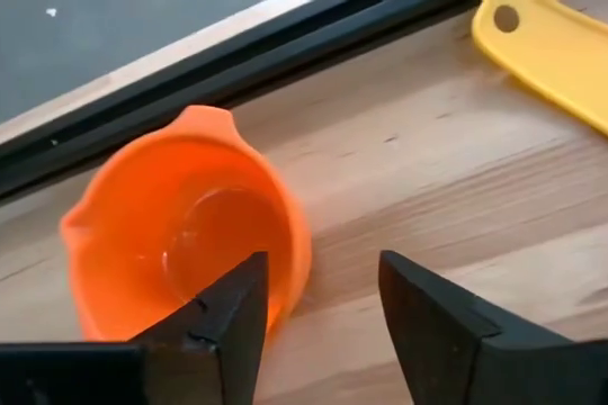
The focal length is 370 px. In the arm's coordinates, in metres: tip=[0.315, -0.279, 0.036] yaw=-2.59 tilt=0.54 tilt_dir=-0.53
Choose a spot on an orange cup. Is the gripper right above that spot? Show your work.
Orange cup: pixel (186, 206)
Where the gripper would land: (347, 259)
Gap right in the image ≈ -0.069 m
Gap up in the image ≈ 0.023 m
Image right, in the arm's axes = (cos(yaw), sin(yaw)) = (cos(-2.59), sin(-2.59)) = (-0.852, -0.524)
Image up, in the arm's axes = (-sin(yaw), cos(yaw)) = (0.524, -0.852)
Move = gap right · image right + gap up · image up = -0.069 · (-0.852, -0.524) + 0.023 · (0.524, -0.852) = (0.071, 0.017) m
Goal = tip + move = (0.315, -0.279) + (0.071, 0.017) = (0.386, -0.262) m
Distance to move = √(0.071² + 0.017²) = 0.073 m
Lined up (within 0.02 m)? 0.073 ≥ 0.02, so no
